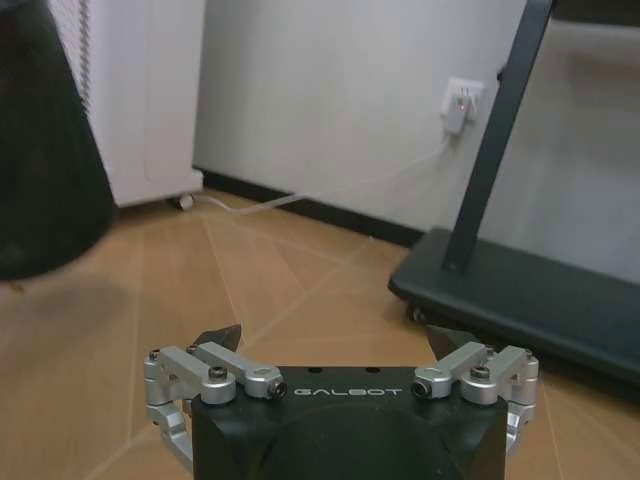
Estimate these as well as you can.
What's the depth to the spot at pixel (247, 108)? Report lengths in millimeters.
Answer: Maybe 1141 millimeters.
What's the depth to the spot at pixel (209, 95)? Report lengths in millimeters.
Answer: Maybe 1181 millimeters.
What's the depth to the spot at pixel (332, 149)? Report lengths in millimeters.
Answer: Maybe 1065 millimeters.
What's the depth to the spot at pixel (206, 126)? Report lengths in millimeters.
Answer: Maybe 1213 millimeters.
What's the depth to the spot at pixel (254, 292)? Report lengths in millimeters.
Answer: Maybe 661 millimeters.
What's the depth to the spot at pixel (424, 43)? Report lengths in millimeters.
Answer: Maybe 912 millimeters.
